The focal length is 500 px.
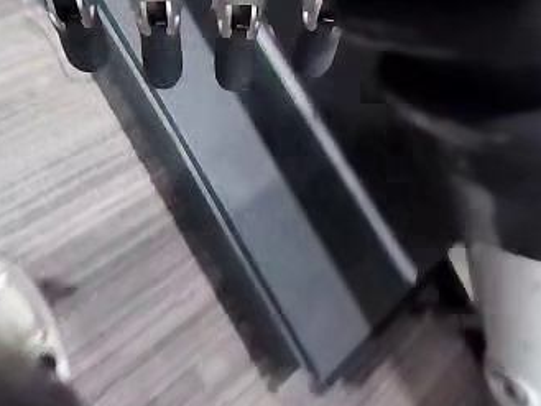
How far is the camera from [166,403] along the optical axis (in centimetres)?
60.7

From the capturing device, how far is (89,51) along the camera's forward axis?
0.15 metres

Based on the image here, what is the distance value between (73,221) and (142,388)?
221 mm

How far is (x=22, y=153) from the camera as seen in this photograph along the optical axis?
0.58 meters

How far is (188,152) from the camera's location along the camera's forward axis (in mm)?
540

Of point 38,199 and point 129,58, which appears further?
point 129,58

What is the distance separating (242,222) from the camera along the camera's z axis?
55.1 centimetres

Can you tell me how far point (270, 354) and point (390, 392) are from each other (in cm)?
21.3

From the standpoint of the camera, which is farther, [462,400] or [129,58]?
[462,400]

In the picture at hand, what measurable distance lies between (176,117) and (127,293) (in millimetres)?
232

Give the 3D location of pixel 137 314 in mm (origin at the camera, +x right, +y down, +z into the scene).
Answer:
(-167, 140, 610)

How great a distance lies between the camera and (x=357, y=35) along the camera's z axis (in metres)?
0.07

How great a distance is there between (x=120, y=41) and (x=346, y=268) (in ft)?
1.30

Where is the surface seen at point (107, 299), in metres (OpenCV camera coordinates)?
(-0.200, 0.119, 0.596)

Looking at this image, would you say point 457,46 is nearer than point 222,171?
Yes

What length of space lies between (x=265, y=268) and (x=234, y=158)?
12.8 cm

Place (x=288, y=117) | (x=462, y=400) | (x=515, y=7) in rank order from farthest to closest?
(x=462, y=400) > (x=288, y=117) > (x=515, y=7)

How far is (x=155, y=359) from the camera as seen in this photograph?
0.61 meters

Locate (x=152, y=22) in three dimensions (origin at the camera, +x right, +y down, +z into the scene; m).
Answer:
(-0.036, -0.056, 0.150)

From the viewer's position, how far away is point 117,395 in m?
0.58

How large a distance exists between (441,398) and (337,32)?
80.5 cm

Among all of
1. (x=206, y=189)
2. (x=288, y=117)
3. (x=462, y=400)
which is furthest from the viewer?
(x=462, y=400)

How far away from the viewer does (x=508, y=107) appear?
6.5cm
